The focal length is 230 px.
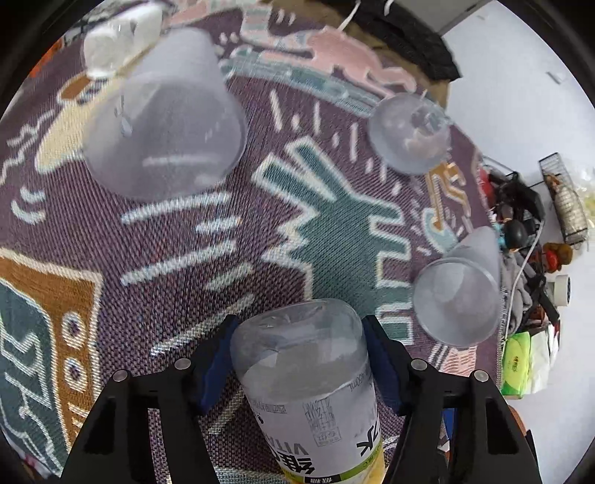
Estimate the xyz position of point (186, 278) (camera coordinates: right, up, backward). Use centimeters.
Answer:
(-6.5, -1.1, -12.0)

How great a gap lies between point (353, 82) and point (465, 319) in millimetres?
327

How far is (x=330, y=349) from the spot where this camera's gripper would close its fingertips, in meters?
0.043

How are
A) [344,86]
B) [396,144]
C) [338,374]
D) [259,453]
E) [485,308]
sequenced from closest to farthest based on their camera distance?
[338,374] < [259,453] < [485,308] < [396,144] < [344,86]

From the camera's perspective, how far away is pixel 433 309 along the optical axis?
19.2cm

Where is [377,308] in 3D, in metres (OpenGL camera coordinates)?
(0.062, -0.040, -0.172)

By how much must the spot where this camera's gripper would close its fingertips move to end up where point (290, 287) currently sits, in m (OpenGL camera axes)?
(-0.006, 0.016, -0.016)

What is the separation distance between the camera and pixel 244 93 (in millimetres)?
166

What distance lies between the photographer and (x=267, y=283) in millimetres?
141

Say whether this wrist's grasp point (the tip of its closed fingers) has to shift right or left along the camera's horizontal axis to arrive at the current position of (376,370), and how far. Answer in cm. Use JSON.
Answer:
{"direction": "right", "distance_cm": 3.5}

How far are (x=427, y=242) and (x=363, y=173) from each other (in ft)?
0.343

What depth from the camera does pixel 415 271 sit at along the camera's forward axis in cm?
20.2

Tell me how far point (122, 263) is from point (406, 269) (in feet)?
0.730

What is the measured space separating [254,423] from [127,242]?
0.447 ft

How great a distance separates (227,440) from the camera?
0.347ft

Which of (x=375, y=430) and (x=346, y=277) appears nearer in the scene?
(x=375, y=430)

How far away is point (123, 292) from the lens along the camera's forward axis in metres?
0.102

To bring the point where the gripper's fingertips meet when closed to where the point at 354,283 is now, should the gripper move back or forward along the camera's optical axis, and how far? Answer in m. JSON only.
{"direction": "forward", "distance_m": 0.037}

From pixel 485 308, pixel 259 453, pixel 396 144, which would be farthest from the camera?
pixel 396 144

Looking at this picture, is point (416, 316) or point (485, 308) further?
point (416, 316)

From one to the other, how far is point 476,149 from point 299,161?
0.491m

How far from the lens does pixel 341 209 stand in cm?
17.8

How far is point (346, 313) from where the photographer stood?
0.344ft

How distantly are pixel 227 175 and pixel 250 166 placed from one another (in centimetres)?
1.9

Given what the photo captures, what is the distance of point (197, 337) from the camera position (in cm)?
11.6

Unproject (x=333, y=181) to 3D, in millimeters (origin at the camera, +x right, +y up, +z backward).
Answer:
(28, 64, -181)

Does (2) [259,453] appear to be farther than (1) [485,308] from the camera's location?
No
